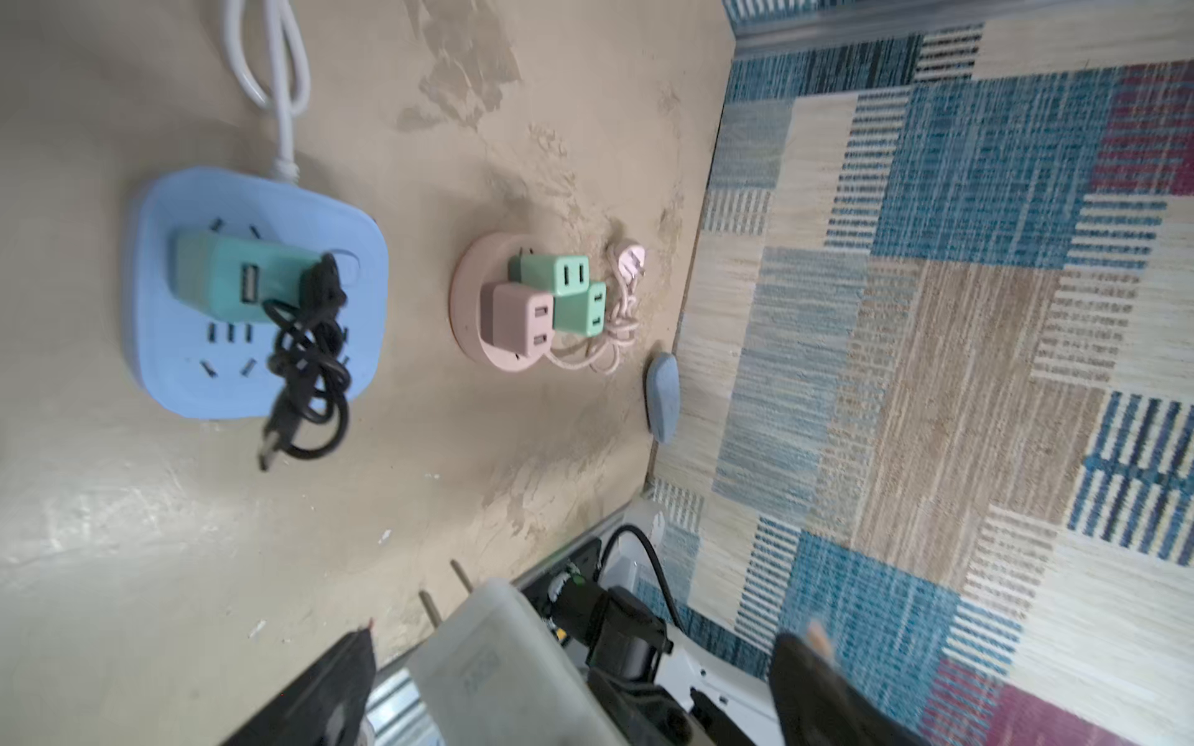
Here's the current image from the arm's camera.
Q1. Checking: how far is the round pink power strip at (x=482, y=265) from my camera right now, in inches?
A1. Around 12.0 in.

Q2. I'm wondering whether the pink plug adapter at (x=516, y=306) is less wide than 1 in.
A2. No.

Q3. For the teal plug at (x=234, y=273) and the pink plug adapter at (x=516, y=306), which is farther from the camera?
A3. The pink plug adapter.

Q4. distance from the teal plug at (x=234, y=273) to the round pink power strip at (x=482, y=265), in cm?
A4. Around 15.7 cm.

